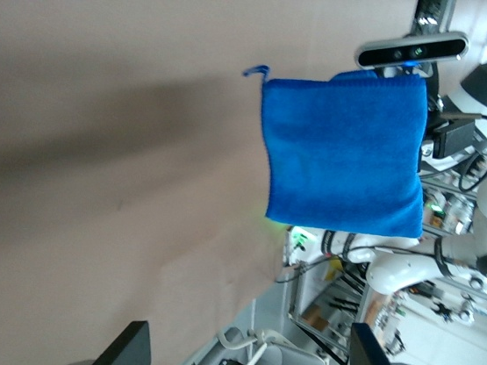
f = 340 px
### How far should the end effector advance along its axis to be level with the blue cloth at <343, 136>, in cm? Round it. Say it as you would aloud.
fourteen centimetres

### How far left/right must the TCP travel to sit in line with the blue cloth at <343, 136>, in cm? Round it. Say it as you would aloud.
seven centimetres to the right

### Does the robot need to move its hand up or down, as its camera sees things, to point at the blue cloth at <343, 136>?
up

